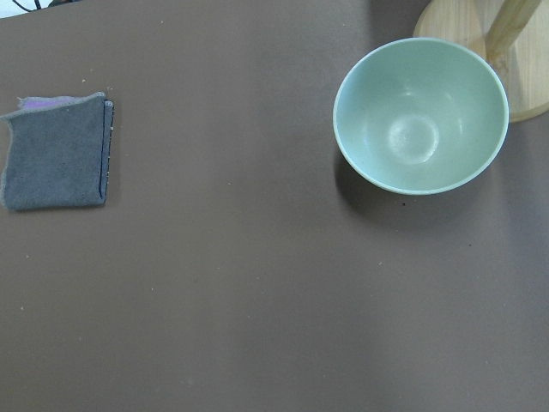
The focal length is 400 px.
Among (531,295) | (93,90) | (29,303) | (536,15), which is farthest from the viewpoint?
(93,90)

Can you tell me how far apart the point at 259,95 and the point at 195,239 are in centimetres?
16.2

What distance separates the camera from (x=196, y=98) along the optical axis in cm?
42.7

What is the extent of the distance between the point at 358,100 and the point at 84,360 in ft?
1.205

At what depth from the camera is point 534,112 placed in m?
0.353

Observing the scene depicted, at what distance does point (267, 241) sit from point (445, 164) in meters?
0.176

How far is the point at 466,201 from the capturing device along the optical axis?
354 mm

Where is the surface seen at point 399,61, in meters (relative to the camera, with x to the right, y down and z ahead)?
(0.108, -0.126, 0.348)

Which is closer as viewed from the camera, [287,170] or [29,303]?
[287,170]

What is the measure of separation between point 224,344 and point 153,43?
337 millimetres

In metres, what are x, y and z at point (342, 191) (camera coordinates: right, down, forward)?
(0.064, -0.012, 0.378)

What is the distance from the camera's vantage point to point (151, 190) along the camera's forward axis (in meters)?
0.418

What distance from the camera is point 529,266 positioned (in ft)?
1.096

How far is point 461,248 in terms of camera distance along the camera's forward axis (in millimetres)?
347

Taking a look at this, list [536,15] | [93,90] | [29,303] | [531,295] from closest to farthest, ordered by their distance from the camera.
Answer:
[531,295], [536,15], [29,303], [93,90]

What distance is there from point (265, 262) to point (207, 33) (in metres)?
0.262

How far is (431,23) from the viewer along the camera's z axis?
1.251 feet

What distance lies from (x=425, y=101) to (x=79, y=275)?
386 mm

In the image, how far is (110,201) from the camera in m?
0.425

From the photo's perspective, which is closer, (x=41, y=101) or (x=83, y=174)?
(x=83, y=174)

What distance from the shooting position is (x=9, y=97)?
478 millimetres

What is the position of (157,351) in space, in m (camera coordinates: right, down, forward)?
(-0.114, 0.142, 0.384)

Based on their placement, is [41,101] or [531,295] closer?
[531,295]
